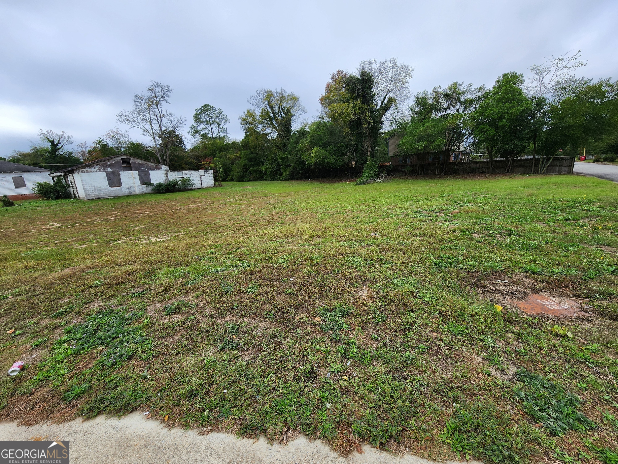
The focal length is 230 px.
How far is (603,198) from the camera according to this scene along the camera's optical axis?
6.60 meters

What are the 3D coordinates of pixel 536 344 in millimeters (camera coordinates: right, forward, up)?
(1878, 1895, -925)

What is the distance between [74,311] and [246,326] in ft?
7.18

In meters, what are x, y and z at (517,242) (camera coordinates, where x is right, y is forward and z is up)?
(3.57, 3.93, -0.19)

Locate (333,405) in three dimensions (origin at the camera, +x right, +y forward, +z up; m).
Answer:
(0.16, 1.52, -1.14)

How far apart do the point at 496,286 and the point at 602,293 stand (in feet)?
3.08

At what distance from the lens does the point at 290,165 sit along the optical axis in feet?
102

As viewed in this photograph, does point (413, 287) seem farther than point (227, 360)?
Yes

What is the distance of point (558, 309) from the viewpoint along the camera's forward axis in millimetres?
2307

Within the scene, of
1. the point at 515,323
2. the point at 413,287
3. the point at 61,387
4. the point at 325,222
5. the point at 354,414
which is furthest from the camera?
the point at 325,222

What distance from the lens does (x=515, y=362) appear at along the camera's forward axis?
1746 mm

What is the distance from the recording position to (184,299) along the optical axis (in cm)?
286

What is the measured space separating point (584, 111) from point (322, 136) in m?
18.3

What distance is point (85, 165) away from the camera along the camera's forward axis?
1814cm

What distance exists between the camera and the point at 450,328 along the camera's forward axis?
2129mm

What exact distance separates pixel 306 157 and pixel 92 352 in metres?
24.3

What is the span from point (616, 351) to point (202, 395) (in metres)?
3.15

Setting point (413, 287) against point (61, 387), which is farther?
point (413, 287)

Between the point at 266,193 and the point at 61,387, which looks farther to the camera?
the point at 266,193

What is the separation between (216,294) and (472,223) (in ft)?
18.2

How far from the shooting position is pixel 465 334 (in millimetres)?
2062

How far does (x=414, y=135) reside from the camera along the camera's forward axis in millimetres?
17797

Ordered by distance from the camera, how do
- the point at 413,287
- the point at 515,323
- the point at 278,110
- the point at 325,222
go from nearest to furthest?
the point at 515,323
the point at 413,287
the point at 325,222
the point at 278,110
